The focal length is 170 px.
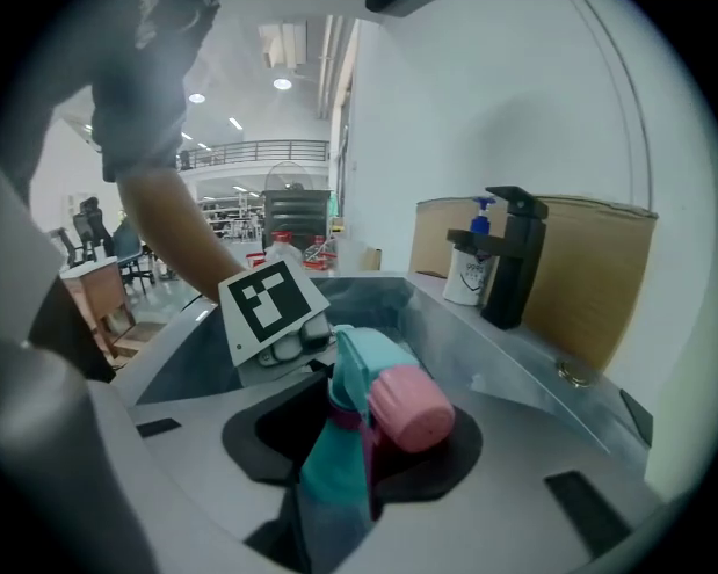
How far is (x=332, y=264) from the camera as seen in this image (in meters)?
1.00

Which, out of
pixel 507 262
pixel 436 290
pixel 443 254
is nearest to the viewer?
pixel 507 262

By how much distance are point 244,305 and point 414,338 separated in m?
0.33

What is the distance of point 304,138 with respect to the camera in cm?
405.5

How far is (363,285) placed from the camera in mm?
388

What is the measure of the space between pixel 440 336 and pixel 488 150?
0.43m

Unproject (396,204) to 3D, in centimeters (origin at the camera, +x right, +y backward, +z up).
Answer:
(18.1, -79.6, 40.0)

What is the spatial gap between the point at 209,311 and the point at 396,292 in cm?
36.4

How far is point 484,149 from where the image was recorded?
29.6 cm

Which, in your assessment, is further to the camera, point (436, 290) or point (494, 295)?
point (436, 290)

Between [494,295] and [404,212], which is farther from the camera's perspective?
[404,212]

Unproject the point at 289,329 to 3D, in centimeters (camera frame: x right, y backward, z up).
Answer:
(-5.8, -13.8, -3.6)

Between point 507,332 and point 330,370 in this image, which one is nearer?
point 330,370

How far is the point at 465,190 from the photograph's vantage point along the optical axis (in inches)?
14.93

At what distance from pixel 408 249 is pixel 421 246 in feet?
0.38

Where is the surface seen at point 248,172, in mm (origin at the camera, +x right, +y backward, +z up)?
(-3296, -4155, 3459)

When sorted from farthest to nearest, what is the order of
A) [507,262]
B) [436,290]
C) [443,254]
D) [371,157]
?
[371,157] > [443,254] > [436,290] > [507,262]

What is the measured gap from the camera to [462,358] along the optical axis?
22.0 cm

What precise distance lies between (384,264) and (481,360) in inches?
32.63

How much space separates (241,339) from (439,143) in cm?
69.4

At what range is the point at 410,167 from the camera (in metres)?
0.64

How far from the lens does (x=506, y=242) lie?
0.15 m

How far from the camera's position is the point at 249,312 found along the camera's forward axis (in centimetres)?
12.4
